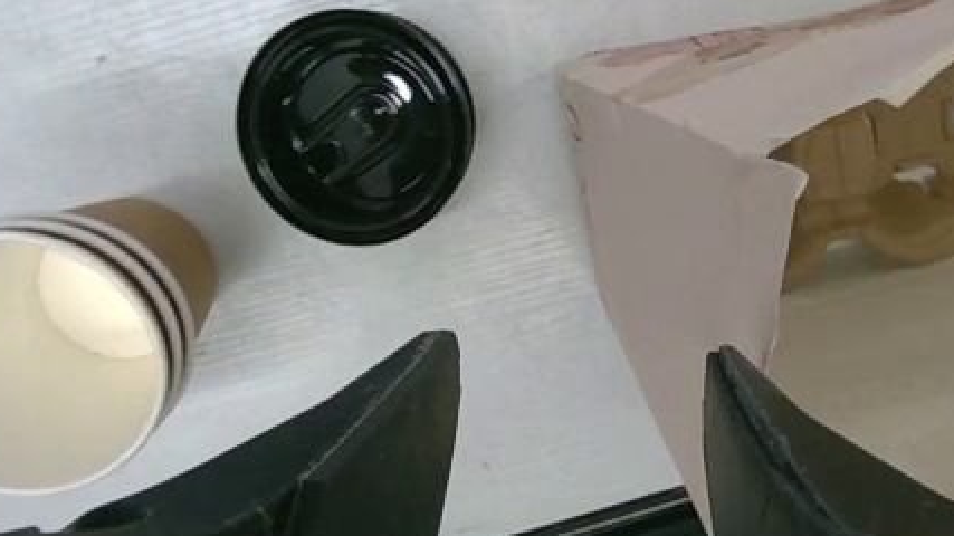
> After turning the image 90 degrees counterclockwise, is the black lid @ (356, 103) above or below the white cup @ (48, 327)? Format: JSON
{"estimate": "above"}
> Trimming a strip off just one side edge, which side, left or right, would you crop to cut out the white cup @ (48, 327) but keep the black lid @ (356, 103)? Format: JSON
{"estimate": "left"}
